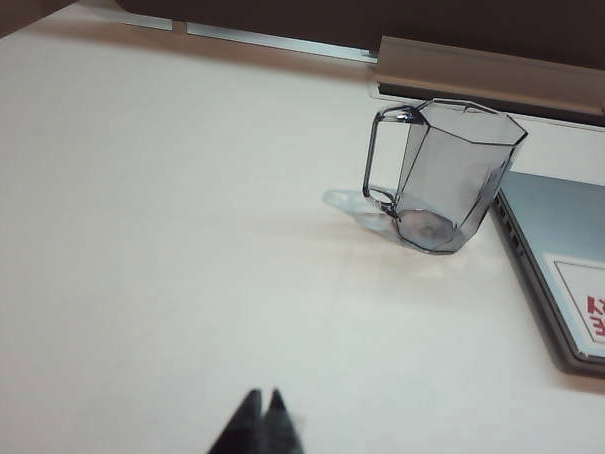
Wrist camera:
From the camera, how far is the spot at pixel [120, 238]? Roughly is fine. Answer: about 33 cm
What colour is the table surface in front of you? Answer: The table surface is white.
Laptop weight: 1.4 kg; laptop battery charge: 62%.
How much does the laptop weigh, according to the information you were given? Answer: 1.4 kg
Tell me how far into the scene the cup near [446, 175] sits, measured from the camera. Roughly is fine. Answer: about 32 cm
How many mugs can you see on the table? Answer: There is one mug on the table.
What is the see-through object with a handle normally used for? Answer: It is normally used for holding drinks.
